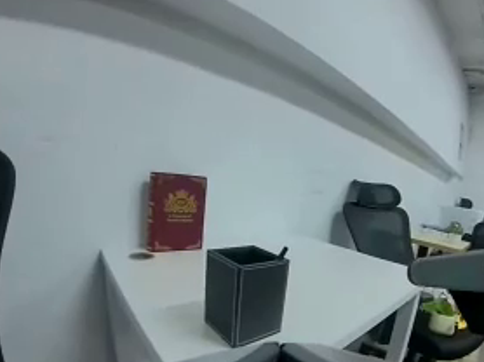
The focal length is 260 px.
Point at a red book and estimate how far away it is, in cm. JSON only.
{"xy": [178, 197], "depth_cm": 70.5}
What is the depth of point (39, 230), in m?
0.509
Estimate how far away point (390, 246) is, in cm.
143.7
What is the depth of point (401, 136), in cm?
193.3
